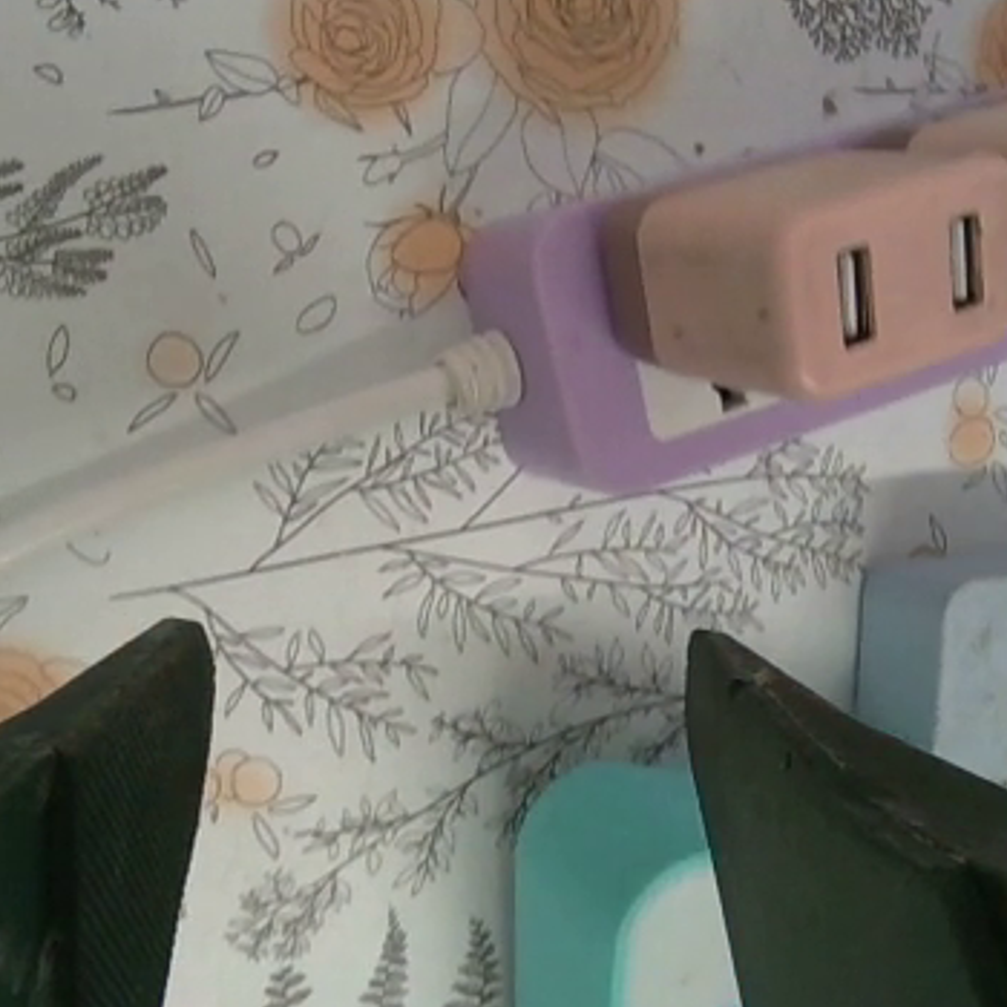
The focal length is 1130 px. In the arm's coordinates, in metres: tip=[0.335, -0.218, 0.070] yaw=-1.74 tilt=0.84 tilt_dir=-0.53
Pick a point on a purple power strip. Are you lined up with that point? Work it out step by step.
Purple power strip: pixel (576, 430)
Going straight down, the gripper lands at: (329, 580)
Error right in the image: about 0.033 m
Error up in the image: about 0.028 m
Image right, in the arm's axes = (cos(yaw), sin(yaw)) = (cos(-1.74), sin(-1.74)) = (-0.168, -0.986)
Image up, in the arm's axes = (-sin(yaw), cos(yaw)) = (0.986, -0.168)
Move = error right * image right + error up * image up = 0.033 * (-0.168, -0.986) + 0.028 * (0.986, -0.168) = (0.022, -0.037) m
Target = tip + move = (0.335, -0.218) + (0.022, -0.037) = (0.357, -0.255) m
Length of the move = sqrt(0.022^2 + (-0.037)^2) = 0.043 m
Lined up (within 0.02 m)? 0.043 >= 0.02, so no
